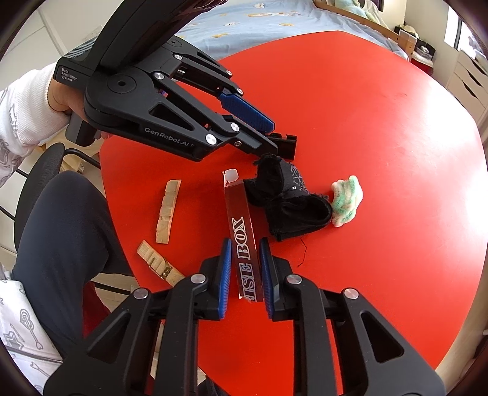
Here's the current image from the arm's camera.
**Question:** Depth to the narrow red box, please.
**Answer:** approx. 11.4 centimeters

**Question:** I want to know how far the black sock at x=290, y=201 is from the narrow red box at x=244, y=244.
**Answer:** approx. 3.8 centimeters

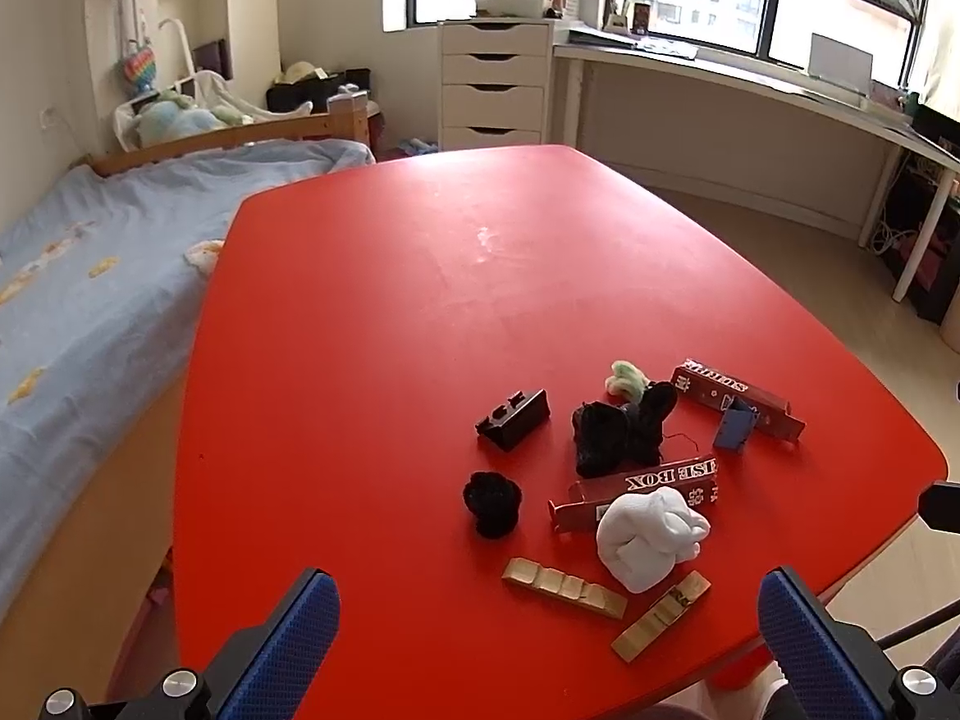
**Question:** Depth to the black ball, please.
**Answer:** approx. 24.2 centimeters

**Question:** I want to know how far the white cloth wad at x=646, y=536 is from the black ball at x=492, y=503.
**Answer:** approx. 7.7 centimeters

